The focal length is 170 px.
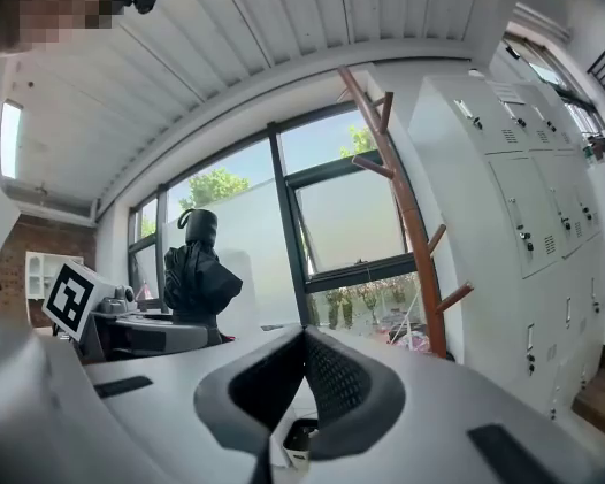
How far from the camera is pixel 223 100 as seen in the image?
1.21m

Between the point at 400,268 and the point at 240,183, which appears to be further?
the point at 240,183

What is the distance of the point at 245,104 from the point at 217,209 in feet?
3.29

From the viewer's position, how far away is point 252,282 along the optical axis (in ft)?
3.10

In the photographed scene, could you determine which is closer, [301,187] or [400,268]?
[400,268]

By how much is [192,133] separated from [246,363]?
6.758 ft

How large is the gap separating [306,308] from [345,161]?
44.04 inches

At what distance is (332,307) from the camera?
48.55 inches

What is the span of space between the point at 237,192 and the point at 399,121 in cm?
141.3

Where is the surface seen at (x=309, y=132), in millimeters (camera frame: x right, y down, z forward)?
(64, -1003, 1435)

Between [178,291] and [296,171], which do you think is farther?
[296,171]

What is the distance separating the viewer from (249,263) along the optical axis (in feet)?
3.20

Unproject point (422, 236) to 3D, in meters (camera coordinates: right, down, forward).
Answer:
(0.237, -0.011, 0.301)

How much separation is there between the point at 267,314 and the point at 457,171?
148.9cm

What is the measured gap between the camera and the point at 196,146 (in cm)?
149.1

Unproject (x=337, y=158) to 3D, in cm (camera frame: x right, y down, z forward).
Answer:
(28.9, -70.0, 134.3)

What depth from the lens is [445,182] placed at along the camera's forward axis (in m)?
0.66

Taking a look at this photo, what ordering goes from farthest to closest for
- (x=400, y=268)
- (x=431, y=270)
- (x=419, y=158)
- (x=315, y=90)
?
(x=315, y=90) > (x=400, y=268) > (x=419, y=158) > (x=431, y=270)

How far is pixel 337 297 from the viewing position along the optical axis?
1.23 m

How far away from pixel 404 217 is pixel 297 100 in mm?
1521

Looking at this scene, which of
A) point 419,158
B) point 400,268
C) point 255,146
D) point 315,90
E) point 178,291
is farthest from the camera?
point 255,146

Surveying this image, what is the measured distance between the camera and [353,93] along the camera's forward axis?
14.67 inches

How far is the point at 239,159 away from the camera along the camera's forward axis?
156.4 centimetres
